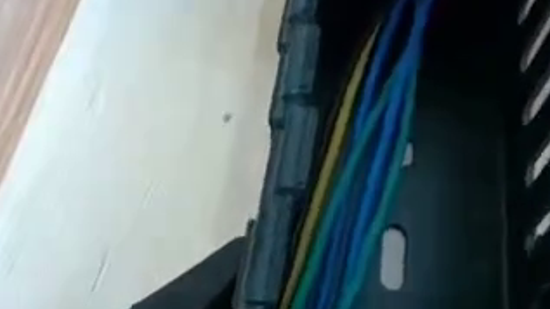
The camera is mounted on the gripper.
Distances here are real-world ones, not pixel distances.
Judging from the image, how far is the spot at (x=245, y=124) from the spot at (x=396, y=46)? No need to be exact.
3cm.
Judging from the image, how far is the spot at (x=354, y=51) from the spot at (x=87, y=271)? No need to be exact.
6cm.
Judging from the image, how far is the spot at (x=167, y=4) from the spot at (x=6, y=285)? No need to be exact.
6cm.
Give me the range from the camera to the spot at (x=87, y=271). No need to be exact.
9cm.
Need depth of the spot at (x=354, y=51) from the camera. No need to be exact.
11cm.
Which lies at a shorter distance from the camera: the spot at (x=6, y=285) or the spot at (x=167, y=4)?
The spot at (x=6, y=285).
